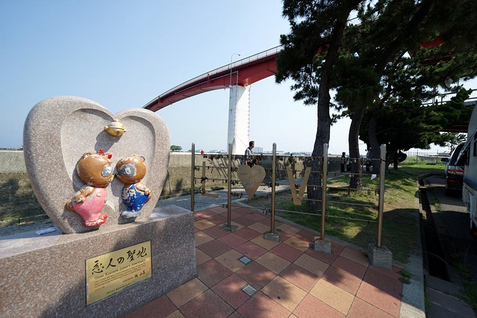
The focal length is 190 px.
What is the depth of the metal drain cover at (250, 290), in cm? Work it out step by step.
Endpoints: (244, 286), (254, 294)
Actual size ≈ 15.7 cm
Size in pixels = √((254 - 244)² + (294 - 286)²) = 13 px
Depth = focal length × actual size / size in pixels = 190 × 15.7 / 13 = 229.5 cm
